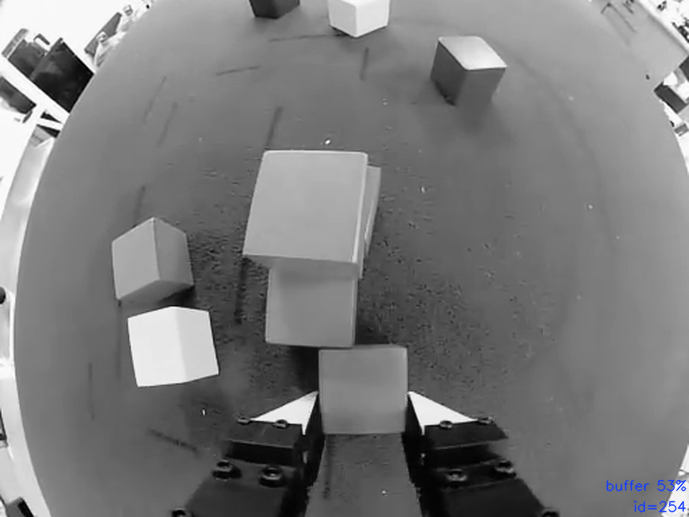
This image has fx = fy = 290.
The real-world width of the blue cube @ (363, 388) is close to 3.1 centimetres.
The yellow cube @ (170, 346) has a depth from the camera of 9.6 centimetres.
